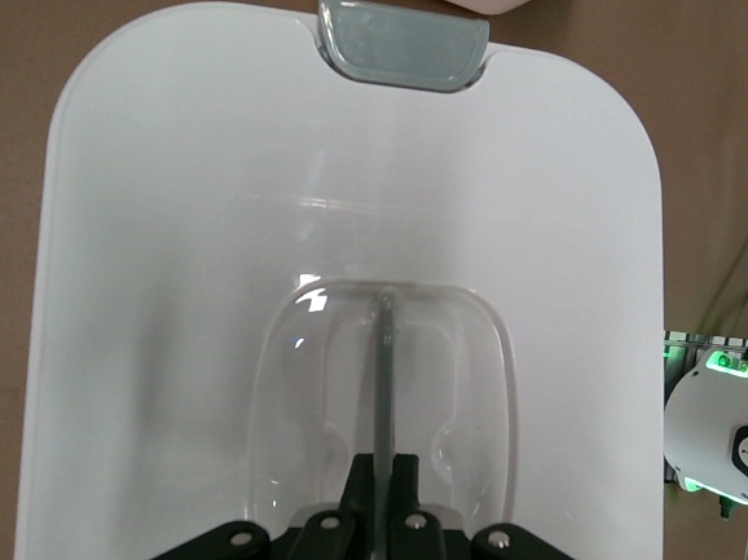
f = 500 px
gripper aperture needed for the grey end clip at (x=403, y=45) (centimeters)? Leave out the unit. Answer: 2.8
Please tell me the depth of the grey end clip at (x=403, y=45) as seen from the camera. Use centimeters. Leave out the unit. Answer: 18.7
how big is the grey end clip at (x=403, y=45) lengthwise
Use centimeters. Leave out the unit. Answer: 6.2
